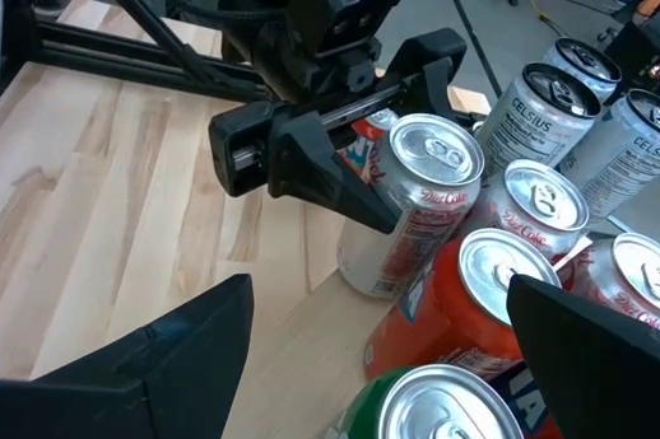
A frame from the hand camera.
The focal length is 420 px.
Operator: Tell me whether the orange can @ (447, 323) is above or below the gripper axis in the wrist view, and how far.
Robot: down: 5 cm
Operator: how far is the hand from the silver lid @ (447, 419) at the finger tips
Robot: 6 cm
Operator: what's the side-to-side gap from the fingers to the silver Diet Coke can @ (626, 272)
Robot: right: 13 cm
Operator: Suppose you drive the end effector forward by 7 cm. Would you still come up short of the silver Diet Coke can @ (626, 272)? Return a boolean.
Robot: true
